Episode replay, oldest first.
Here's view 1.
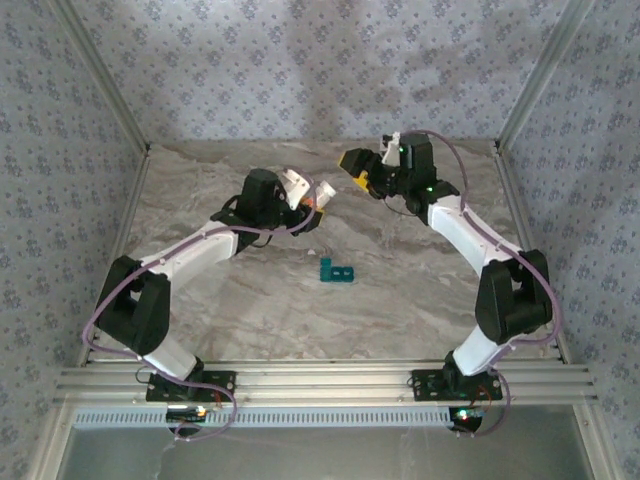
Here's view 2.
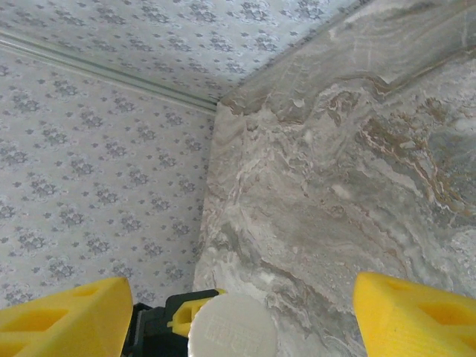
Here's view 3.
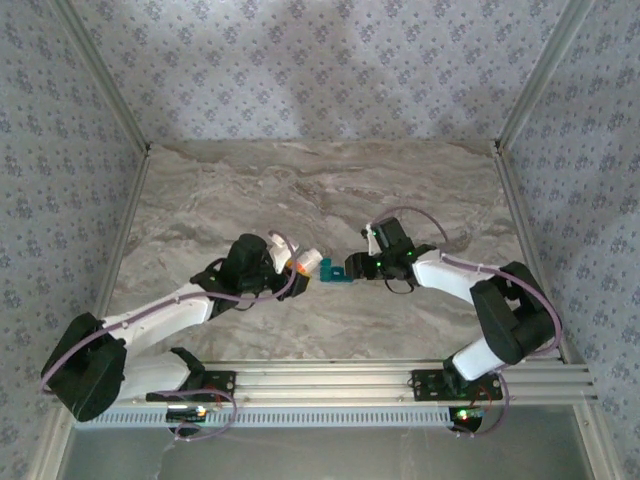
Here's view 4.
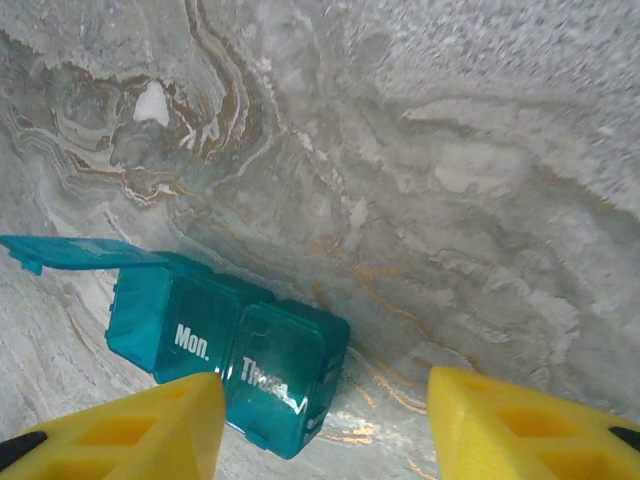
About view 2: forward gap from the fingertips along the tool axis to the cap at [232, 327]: 23 mm
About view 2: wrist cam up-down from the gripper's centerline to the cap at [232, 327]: 48 mm down
